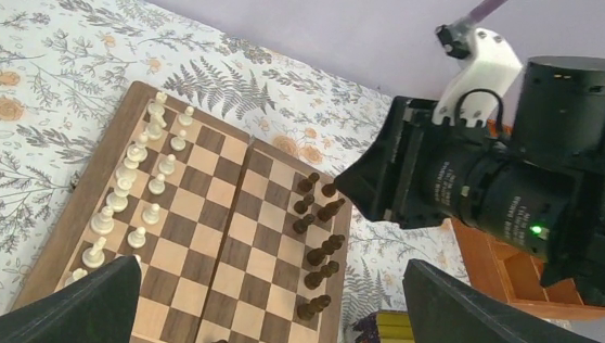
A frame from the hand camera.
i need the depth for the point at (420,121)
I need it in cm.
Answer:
roughly 34.5 centimetres
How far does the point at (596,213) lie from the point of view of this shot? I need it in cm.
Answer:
roughly 26.1 centimetres
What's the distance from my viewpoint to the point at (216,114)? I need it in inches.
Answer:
roughly 23.1 inches
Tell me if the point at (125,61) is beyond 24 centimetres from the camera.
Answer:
yes
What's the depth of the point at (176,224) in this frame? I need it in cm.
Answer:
roughly 44.3 centimetres
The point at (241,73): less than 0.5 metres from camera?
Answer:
no
